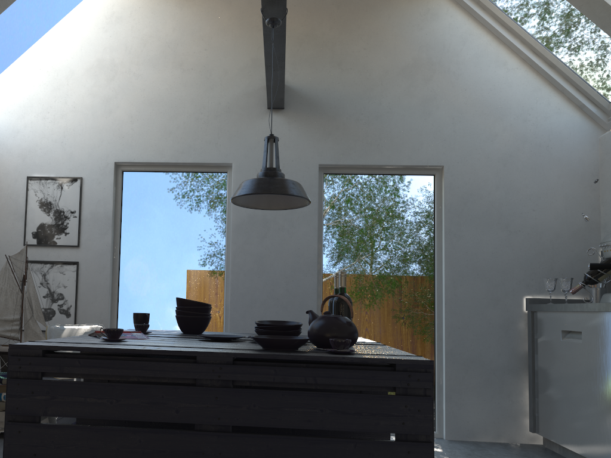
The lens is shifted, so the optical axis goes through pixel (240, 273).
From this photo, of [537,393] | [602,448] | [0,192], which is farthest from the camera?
[0,192]

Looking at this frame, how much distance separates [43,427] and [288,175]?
2923 millimetres

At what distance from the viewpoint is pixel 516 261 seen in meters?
4.03

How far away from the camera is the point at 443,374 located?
405cm

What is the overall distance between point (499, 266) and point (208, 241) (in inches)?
90.1

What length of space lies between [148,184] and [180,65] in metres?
1.02

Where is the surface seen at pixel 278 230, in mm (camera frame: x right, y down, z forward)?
(307, -345, 4178)

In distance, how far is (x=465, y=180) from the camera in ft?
13.4

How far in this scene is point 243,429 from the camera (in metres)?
2.45

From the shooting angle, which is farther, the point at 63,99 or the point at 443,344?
the point at 63,99

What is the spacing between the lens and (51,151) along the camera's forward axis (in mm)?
4362

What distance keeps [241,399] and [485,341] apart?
9.47 feet

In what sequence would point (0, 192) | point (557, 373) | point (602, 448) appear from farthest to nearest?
point (0, 192) > point (557, 373) > point (602, 448)

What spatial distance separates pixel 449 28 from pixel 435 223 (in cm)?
158

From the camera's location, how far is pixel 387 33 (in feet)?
13.9

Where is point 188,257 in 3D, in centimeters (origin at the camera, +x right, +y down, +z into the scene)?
(-43, -13, 431)

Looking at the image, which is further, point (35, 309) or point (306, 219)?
point (306, 219)

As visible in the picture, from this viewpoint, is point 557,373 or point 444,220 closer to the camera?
point 557,373

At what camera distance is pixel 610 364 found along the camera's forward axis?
300 centimetres

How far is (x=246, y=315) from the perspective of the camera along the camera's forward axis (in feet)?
13.6

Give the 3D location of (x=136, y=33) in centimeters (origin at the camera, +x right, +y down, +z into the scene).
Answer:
(-86, -201, 438)

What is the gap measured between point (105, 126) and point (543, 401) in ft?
13.0

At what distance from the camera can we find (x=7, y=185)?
14.3ft
